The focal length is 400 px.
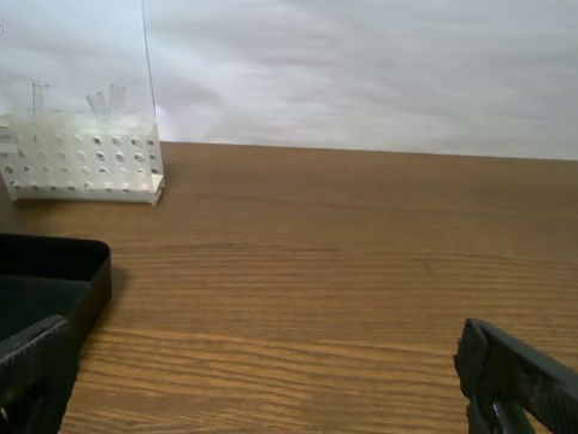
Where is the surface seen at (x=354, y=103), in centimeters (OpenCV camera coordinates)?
(9.7, -16.9, 59.3)

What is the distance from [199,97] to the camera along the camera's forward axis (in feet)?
1.936

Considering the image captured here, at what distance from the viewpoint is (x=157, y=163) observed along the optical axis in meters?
0.457

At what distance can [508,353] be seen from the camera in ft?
0.270

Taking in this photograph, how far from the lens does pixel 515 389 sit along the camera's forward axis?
0.257ft

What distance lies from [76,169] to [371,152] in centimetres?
42.0

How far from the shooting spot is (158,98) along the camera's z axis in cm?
59.2

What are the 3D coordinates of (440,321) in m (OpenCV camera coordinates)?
(0.126, 0.087, 0.335)

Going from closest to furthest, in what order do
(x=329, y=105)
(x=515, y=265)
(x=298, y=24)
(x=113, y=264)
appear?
1. (x=113, y=264)
2. (x=515, y=265)
3. (x=298, y=24)
4. (x=329, y=105)

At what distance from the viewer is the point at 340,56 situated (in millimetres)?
556

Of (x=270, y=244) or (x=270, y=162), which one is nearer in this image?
(x=270, y=244)

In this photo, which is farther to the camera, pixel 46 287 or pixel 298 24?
pixel 298 24

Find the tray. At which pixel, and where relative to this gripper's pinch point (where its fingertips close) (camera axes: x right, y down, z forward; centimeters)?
[63,261], offset (-19.2, 0.7, 23.4)

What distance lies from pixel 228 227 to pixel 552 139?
0.518 metres

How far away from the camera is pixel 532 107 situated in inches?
23.35

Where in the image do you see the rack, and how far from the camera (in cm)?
[80, 157], 43.6 cm

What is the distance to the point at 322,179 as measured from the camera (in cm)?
53.9

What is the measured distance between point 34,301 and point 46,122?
0.217 meters

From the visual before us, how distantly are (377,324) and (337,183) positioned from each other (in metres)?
0.244
